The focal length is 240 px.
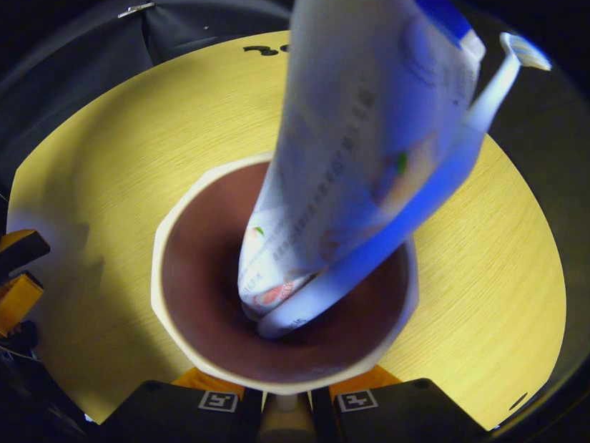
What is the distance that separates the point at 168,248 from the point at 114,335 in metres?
0.18

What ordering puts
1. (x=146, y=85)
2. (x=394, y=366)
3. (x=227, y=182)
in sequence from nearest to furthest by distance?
(x=227, y=182)
(x=394, y=366)
(x=146, y=85)

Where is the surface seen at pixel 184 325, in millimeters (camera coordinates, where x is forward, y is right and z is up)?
(65, -38, -41)

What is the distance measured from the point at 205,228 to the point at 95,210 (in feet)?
0.71

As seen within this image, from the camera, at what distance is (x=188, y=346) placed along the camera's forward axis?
59 mm

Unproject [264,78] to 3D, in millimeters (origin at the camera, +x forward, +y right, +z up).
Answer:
(241, -36, 211)

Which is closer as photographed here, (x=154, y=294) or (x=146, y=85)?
(x=154, y=294)

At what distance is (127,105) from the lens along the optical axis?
26.2 centimetres

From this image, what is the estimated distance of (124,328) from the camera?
0.475ft

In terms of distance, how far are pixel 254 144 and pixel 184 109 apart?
12.9 centimetres

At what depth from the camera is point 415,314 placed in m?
0.14

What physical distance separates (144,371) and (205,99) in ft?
1.13

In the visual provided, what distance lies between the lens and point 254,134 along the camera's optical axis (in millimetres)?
205

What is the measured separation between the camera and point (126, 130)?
0.771ft

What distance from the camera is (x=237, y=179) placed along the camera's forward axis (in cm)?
8.9

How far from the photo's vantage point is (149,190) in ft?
0.63

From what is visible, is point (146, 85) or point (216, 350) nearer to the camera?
point (216, 350)

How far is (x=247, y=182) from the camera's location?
0.09 metres

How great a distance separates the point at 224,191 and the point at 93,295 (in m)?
0.21

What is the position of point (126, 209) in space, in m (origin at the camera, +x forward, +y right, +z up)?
(0.187, -0.170, 0.016)

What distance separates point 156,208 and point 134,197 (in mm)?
38

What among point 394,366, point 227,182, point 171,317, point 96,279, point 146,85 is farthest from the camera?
point 146,85

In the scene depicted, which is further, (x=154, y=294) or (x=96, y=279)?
(x=96, y=279)
